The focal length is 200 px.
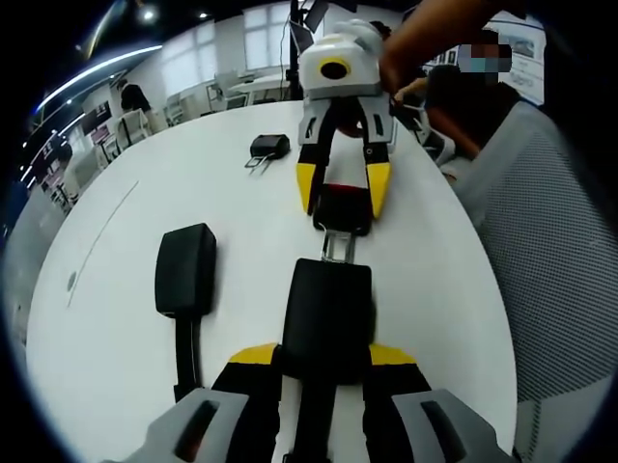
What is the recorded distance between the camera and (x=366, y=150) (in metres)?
0.17

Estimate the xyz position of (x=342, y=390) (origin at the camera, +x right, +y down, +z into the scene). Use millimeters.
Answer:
(15, 89, 102)

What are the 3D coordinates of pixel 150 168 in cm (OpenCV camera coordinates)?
(-36.5, -16.8, 30.7)

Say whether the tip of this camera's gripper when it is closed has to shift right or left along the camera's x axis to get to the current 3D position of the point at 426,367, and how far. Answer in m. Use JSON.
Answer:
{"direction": "right", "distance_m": 0.069}

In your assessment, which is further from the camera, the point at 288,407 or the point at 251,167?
the point at 251,167

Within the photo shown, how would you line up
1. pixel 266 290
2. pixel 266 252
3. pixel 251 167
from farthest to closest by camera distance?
pixel 251 167 > pixel 266 252 > pixel 266 290

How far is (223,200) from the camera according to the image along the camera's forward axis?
0.695ft

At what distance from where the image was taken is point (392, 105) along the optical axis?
16.6 centimetres

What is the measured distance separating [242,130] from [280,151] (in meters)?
0.18

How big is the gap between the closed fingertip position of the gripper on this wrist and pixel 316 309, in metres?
0.03

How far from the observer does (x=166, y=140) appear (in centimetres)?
42.4

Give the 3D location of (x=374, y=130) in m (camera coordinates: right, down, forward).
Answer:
(0.053, -0.109, 0.166)

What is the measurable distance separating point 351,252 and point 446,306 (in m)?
0.09

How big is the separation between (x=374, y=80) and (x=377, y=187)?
4.27 inches

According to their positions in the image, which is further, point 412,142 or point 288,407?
point 412,142

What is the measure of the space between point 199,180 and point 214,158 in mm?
64

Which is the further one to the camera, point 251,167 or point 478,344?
point 251,167

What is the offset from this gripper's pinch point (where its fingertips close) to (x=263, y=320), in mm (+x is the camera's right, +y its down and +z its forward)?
(-42, -6, 15)

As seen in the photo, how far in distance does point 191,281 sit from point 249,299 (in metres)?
0.04

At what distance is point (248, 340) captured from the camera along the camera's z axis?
0.12 metres

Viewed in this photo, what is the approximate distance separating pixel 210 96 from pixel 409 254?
4368mm

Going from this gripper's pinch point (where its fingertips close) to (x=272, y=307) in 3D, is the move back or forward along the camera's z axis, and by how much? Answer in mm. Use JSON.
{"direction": "forward", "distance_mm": 22}

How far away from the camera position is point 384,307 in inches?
5.32

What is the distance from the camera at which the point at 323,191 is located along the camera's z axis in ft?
0.61

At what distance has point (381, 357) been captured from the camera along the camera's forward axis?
8.4 centimetres

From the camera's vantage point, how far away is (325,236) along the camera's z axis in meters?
0.17

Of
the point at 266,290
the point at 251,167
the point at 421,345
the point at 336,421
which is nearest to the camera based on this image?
the point at 336,421
